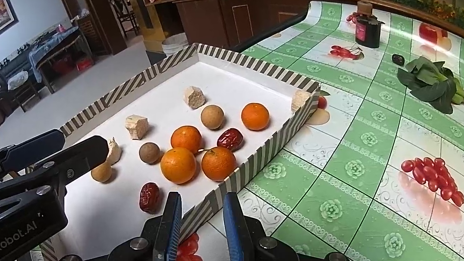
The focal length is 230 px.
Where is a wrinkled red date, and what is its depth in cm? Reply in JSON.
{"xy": [150, 202], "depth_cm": 19.7}
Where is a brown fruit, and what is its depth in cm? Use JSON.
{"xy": [211, 115], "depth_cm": 24.7}
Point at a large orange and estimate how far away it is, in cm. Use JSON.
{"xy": [178, 163], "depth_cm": 20.5}
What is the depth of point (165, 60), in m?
0.338
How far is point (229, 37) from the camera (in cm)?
141.4
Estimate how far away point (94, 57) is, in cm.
344.6
